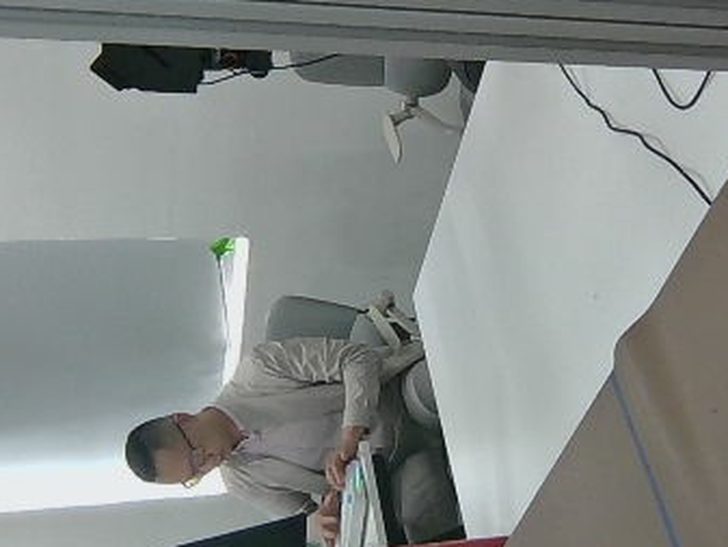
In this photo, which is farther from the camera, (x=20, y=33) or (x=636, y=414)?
(x=636, y=414)

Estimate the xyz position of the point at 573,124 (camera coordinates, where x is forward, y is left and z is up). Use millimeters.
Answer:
(1190, -253, 181)

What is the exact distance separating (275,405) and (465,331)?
3.818ft

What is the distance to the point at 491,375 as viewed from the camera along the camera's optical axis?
149.0 centimetres

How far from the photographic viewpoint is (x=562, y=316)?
48.46 inches

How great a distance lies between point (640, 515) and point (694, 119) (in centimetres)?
37.1

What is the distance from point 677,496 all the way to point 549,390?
0.505 m

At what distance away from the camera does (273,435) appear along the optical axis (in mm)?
2675

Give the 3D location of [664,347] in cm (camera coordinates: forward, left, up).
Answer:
(78.9, -24.1, -5.9)

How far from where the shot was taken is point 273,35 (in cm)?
50.5

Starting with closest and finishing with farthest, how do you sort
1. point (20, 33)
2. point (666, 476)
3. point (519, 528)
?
point (20, 33), point (666, 476), point (519, 528)

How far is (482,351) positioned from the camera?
1.531 metres

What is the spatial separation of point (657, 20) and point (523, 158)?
0.815 m

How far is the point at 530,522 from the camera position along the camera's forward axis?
1.081 metres

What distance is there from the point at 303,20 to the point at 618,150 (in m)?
0.657

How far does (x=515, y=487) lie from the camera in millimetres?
1408

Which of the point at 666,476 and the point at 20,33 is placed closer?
the point at 20,33

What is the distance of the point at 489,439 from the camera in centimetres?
150.5

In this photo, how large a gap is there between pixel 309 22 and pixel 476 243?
3.495ft

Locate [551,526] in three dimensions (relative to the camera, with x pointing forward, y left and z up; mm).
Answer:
(1027, -195, -262)

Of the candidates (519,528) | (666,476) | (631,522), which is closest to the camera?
(666,476)

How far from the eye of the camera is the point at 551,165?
4.128ft
